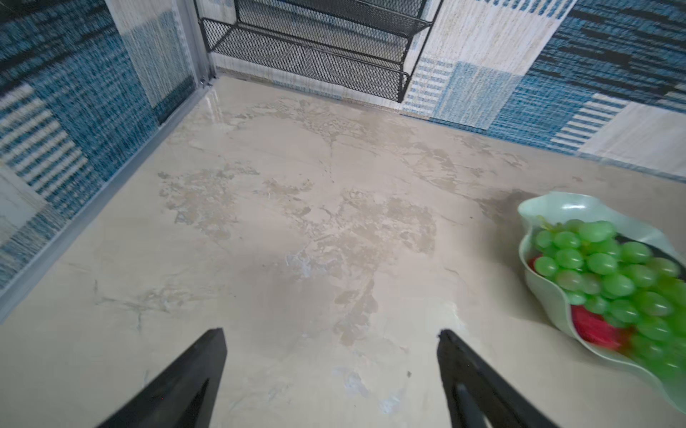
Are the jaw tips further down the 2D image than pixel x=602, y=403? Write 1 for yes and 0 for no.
0
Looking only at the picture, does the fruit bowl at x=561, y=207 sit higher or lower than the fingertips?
higher
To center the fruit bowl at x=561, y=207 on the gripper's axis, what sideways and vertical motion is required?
32.4 centimeters right, 6.2 centimeters down
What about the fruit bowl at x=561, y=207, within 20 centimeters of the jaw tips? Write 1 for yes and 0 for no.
0
